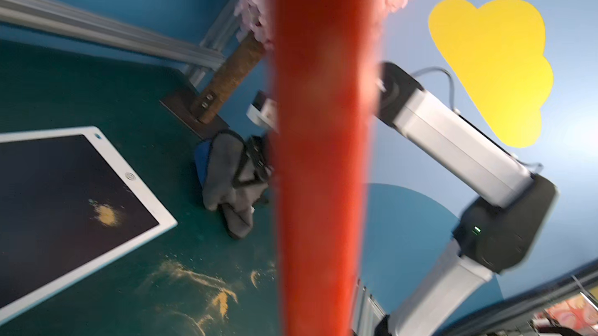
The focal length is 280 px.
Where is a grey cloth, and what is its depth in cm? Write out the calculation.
Pixel: (227, 196)
Endpoints: (205, 179), (264, 190)
Span in the image = √((264 − 205)² + (190 − 179)²) = 60 px
Physical span ≈ 10.1 cm
Depth = focal length × physical span ÷ span in the image = 280 × 10.1 ÷ 60 = 47.1 cm
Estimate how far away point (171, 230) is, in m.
0.419
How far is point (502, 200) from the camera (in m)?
0.368
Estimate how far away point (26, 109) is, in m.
0.355
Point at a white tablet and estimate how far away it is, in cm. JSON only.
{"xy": [36, 205], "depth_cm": 30.7}
